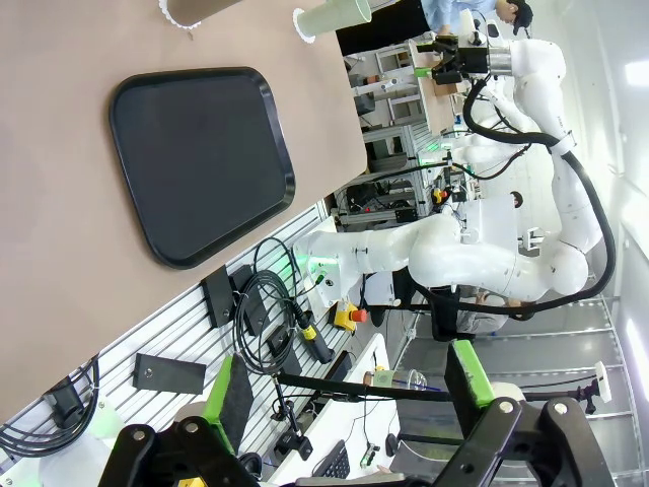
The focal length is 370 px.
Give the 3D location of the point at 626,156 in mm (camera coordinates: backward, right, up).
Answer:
(-3113, 3521, 1032)

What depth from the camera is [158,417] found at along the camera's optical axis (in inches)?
21.86

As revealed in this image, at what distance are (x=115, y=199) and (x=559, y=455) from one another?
17.82 inches

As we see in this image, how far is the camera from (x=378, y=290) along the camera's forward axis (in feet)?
7.961

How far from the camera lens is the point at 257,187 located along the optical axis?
0.612 m

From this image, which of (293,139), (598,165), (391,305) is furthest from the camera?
(598,165)

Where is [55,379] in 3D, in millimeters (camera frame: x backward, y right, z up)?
(-298, -282, -141)

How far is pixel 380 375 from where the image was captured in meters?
1.104

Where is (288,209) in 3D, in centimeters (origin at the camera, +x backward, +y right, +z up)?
(-69.2, -6.3, 6.9)

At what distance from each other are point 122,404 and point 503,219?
2354 millimetres

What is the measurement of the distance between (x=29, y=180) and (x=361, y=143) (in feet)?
2.859

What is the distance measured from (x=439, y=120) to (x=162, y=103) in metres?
2.201

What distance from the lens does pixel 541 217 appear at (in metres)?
4.392

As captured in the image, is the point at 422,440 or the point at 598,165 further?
the point at 598,165

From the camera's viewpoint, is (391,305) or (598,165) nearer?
(391,305)

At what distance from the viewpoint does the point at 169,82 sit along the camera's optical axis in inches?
17.77

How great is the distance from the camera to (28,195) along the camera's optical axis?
11.41 inches

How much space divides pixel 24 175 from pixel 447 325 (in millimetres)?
3169

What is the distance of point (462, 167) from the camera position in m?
2.175

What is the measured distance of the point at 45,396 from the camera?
37.2 cm

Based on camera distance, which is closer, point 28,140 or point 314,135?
point 28,140

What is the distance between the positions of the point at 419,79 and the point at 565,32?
3.706 m

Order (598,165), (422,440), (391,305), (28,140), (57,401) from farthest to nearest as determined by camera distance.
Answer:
(598,165) > (391,305) > (422,440) > (57,401) > (28,140)
